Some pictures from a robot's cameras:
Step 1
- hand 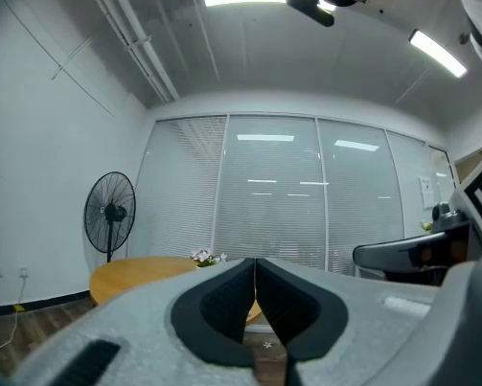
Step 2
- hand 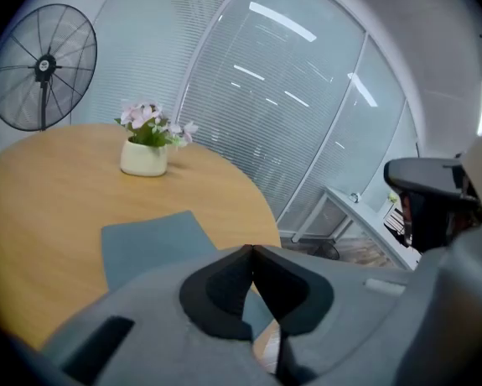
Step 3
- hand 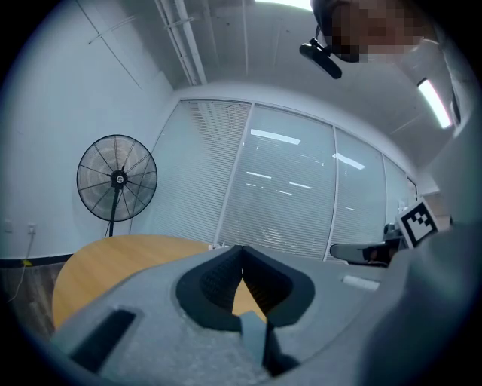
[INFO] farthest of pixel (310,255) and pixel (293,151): pixel (293,151)
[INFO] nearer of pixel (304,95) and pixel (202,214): pixel (202,214)
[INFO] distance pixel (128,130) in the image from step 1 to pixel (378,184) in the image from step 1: 3.28 meters
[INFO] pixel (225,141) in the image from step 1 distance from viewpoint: 1.63 meters
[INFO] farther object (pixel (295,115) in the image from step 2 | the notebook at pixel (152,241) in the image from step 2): pixel (295,115) in the image from step 2
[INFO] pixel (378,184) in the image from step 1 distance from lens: 1.28 meters
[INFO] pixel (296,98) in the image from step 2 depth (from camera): 0.70 meters
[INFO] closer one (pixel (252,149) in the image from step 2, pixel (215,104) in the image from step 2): pixel (215,104) in the image from step 2
